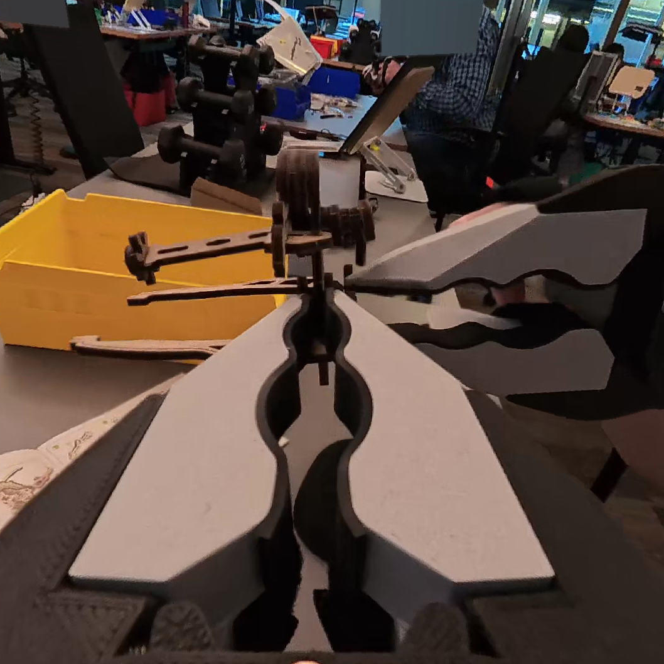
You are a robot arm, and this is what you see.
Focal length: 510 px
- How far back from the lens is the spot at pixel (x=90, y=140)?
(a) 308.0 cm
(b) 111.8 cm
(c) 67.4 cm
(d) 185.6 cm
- (b) 111.8 cm
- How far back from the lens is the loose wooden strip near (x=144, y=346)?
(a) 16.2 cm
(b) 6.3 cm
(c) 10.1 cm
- (a) 16.2 cm
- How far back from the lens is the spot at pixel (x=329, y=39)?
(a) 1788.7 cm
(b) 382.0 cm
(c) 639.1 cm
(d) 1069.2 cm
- (b) 382.0 cm
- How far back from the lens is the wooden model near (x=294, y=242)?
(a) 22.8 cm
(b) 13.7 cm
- (b) 13.7 cm
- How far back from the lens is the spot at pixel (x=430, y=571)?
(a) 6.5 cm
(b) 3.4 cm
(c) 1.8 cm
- (a) 6.5 cm
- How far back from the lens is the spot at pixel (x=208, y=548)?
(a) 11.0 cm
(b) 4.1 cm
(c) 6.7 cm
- (c) 6.7 cm
